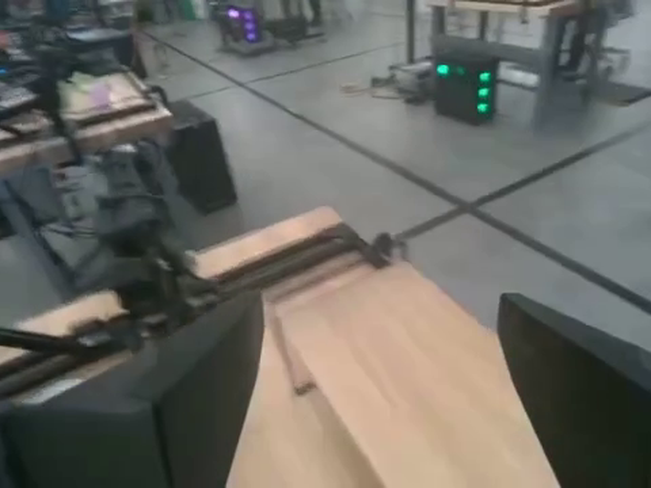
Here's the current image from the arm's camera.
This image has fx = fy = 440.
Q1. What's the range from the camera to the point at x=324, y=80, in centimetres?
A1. 461.4 cm.

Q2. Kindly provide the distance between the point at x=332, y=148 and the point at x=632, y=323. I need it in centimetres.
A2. Best guess: 225.5 cm.

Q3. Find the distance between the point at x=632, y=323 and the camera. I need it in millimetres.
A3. Approximately 1603 mm.

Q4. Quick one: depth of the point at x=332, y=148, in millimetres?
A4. It's 3278 mm away.

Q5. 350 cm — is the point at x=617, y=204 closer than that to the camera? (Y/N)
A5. Y.

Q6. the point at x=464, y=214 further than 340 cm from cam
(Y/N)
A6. N.

